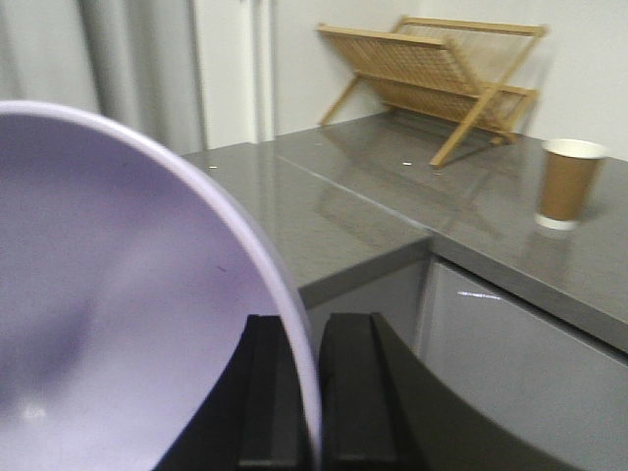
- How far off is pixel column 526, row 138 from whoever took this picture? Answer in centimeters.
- 124 centimeters
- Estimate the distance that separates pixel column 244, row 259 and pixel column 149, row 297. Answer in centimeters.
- 5 centimeters
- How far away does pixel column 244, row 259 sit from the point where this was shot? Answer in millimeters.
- 134 millimeters
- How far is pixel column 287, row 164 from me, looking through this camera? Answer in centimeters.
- 111 centimeters
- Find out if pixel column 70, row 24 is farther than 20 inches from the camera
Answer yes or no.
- yes
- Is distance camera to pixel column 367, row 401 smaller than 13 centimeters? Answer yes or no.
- yes
